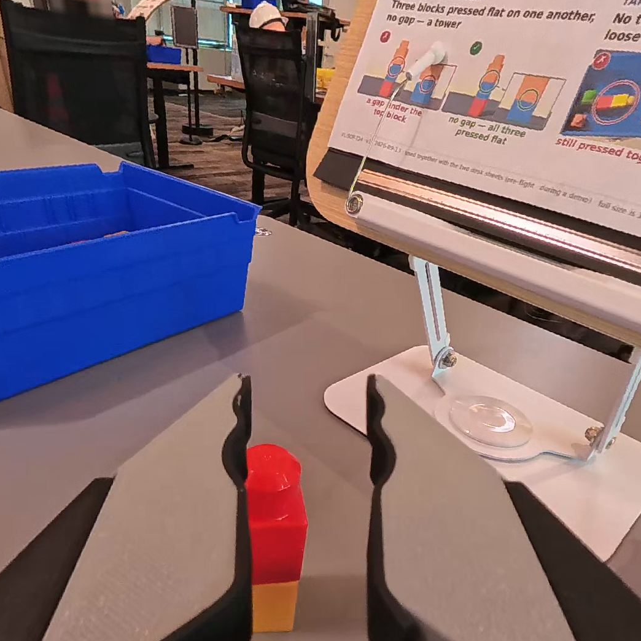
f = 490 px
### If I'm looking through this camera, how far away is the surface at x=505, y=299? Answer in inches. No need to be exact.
The surface at x=505, y=299 sits about 108 in away.

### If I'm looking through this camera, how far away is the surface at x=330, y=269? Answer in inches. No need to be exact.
The surface at x=330, y=269 sits about 26 in away.

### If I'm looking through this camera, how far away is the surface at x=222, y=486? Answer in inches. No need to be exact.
The surface at x=222, y=486 sits about 3 in away.

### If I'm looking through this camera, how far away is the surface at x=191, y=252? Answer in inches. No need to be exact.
The surface at x=191, y=252 sits about 17 in away.

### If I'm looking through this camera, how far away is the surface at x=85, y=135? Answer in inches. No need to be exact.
The surface at x=85, y=135 sits about 77 in away.

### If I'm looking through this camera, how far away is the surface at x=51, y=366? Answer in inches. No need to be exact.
The surface at x=51, y=366 sits about 14 in away.

